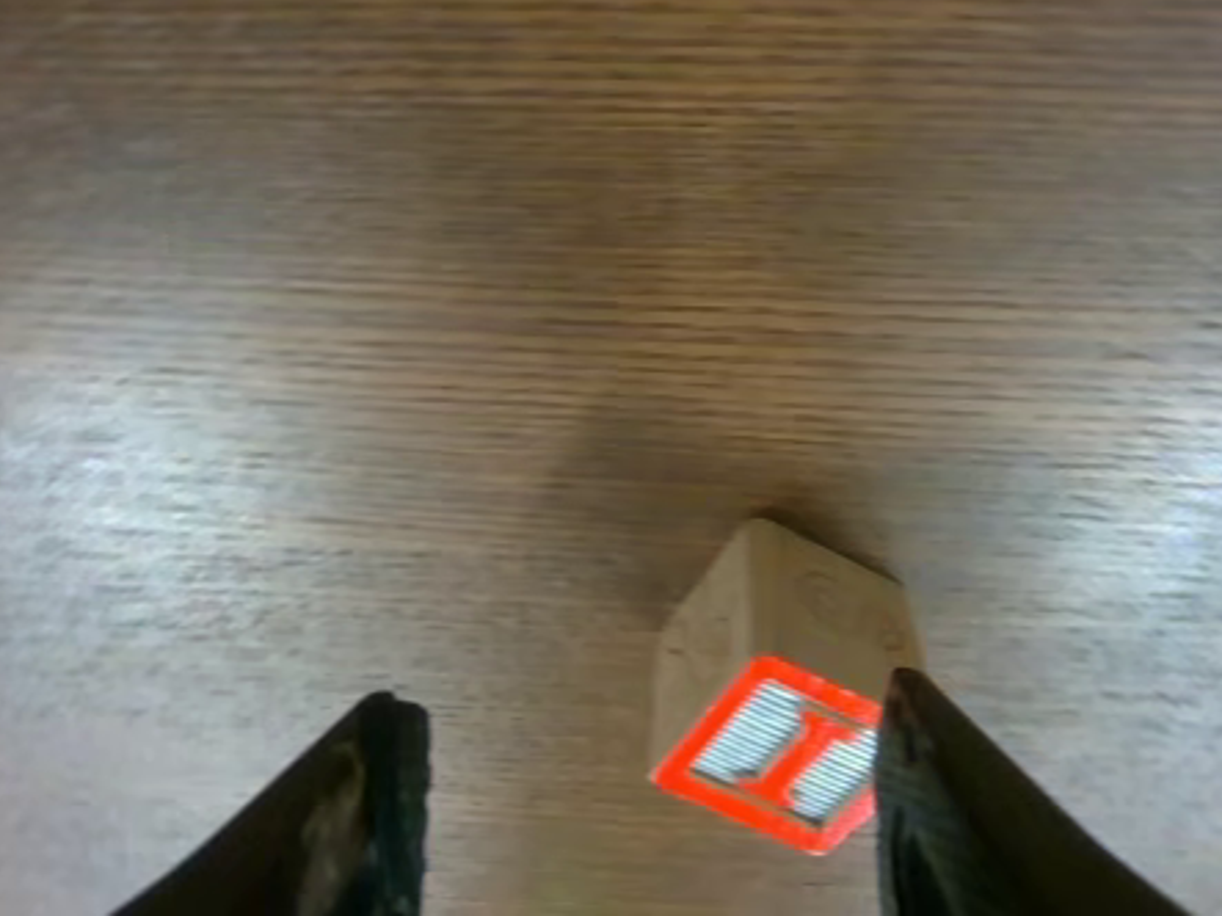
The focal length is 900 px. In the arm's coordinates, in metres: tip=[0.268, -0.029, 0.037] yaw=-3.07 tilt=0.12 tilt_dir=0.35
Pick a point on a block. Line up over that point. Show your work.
Block: pixel (787, 638)
Where the gripper would land: (649, 493)
Offset right in the image: about 0.021 m
Offset up in the image: about -0.006 m
Image right, in the arm's axes = (cos(yaw), sin(yaw)) = (cos(-3.07), sin(-3.07)) = (-0.997, -0.072)
Image up, in the arm's axes = (-sin(yaw), cos(yaw)) = (0.072, -0.997)
Move = offset right * image right + offset up * image up = 0.021 * (-0.997, -0.072) + (-0.006) * (0.072, -0.997) = (-0.021, 0.004) m
Goal = tip + move = (0.268, -0.029) + (-0.021, 0.004) = (0.247, -0.025) m
Length of the move = sqrt((-0.021)^2 + 0.004^2) = 0.021 m
Lined up already (within 0.02 m)? 0.021 >= 0.02, so no
